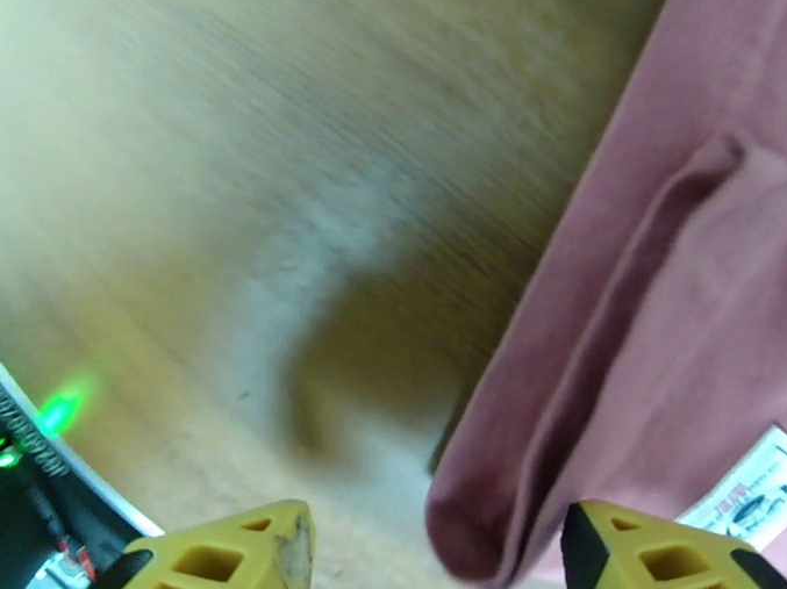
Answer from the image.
is the robot hand on the right or left of the white label at 779,474 in this shot? left
To put the white label at 779,474 at the lavender cloth at 731,286, which way in the frame must it move? Answer with up or down. up
Is the lavender cloth at 731,286 to the right of the parallel jaws? (yes/no) yes
